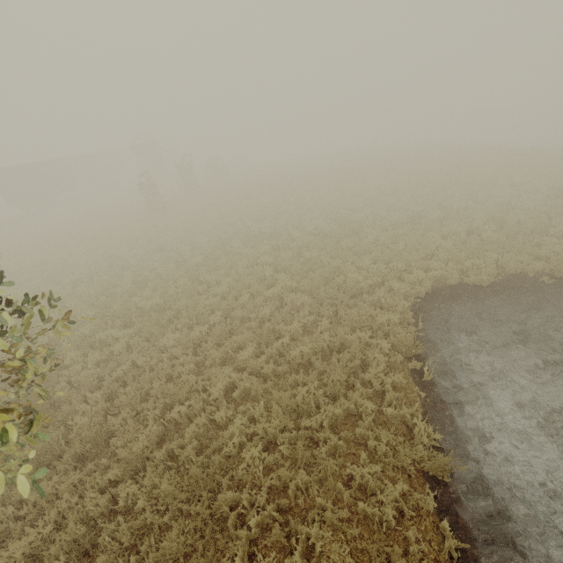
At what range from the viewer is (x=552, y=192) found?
1452 cm

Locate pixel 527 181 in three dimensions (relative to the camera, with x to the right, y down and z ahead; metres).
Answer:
(14.29, -5.80, 16.36)

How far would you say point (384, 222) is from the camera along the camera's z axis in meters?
14.2

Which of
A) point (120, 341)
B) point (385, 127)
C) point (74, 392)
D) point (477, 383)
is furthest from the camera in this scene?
point (385, 127)

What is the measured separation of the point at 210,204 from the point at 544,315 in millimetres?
22039

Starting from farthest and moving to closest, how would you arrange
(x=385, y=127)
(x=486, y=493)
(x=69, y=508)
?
(x=385, y=127)
(x=69, y=508)
(x=486, y=493)

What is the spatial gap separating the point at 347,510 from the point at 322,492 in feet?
1.60

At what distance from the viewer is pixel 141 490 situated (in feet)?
17.9

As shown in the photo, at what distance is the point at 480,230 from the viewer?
12539 millimetres

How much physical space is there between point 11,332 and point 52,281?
14985 millimetres

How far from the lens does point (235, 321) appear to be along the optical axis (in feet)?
29.4

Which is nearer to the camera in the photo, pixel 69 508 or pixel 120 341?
pixel 69 508

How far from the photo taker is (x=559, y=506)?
4496 millimetres

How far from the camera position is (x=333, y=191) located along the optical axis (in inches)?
867

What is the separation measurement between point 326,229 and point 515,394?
10692 millimetres

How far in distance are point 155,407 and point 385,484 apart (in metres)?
5.31

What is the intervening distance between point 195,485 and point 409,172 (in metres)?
25.6

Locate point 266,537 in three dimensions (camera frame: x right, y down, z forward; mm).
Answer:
(-249, 4138, 4559)

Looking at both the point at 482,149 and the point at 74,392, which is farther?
the point at 482,149

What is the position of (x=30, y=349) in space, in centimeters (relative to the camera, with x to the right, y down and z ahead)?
(-313, 85, 351)

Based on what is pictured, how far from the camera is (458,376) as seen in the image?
673cm

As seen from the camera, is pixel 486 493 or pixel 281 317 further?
pixel 281 317

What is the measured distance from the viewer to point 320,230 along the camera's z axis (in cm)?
1471
